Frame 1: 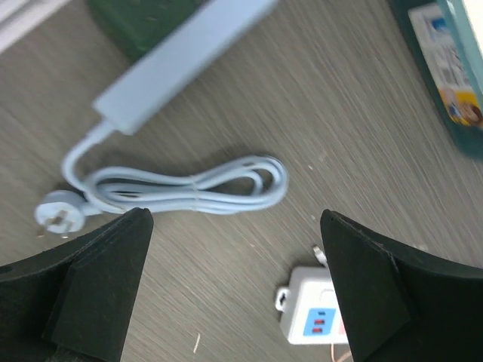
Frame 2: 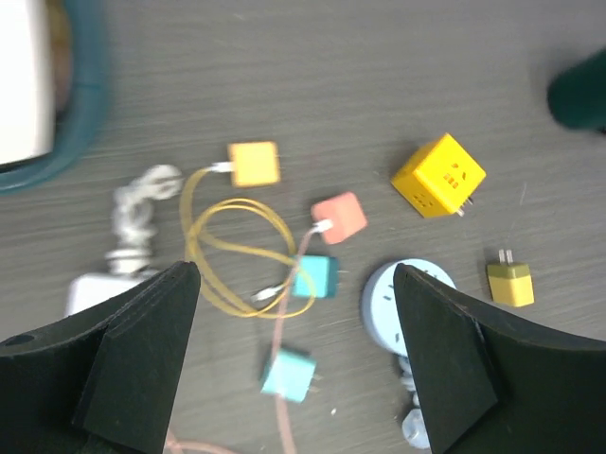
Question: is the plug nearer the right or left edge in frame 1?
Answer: Left

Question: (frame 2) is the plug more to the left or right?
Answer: Right

